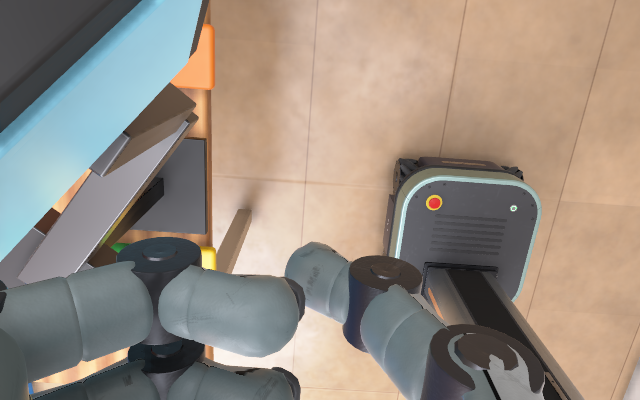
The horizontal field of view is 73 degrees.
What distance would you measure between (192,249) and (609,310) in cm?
202.5

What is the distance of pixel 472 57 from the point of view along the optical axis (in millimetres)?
1382

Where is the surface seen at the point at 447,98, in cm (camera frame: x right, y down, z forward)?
(41.6, -33.1, 142.6)

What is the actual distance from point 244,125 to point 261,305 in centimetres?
142.5

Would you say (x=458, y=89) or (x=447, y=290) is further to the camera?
(x=458, y=89)

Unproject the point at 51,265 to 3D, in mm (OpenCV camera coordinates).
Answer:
(-241, 59, 392)

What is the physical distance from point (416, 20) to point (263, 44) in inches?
18.87

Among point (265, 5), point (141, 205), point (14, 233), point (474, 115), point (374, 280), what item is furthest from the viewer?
point (474, 115)

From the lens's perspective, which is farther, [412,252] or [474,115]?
[474,115]

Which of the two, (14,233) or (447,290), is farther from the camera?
(447,290)

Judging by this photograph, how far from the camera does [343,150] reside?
1485 mm

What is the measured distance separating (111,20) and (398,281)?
4.25 inches

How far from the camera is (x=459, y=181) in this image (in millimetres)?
1261

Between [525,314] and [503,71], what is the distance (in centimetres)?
93.8

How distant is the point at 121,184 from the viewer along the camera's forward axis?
366mm

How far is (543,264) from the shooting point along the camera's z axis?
1.633 m

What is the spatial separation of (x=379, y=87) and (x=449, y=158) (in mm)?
330

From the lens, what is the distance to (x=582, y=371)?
5.910 ft

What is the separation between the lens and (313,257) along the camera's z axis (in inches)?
4.58

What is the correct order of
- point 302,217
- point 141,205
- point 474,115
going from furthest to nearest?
point 302,217 → point 474,115 → point 141,205

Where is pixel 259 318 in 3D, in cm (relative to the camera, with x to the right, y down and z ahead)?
(-1.1, 2.1, 7.7)

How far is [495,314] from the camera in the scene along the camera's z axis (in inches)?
44.11

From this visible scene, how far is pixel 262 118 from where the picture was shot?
1448 mm
